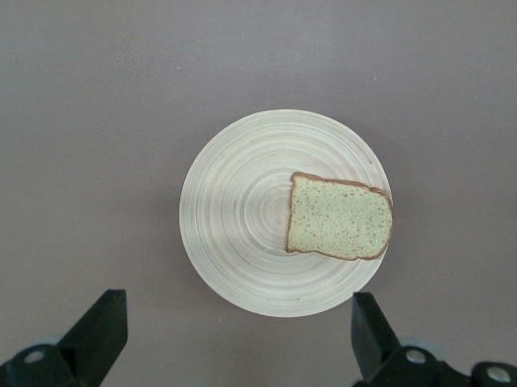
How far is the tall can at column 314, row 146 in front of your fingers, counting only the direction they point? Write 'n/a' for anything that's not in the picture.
n/a

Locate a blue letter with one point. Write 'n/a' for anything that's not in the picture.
n/a

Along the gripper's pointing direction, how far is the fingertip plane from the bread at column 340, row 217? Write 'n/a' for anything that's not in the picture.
0.353 meters

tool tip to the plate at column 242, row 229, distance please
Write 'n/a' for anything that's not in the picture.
0.398 meters

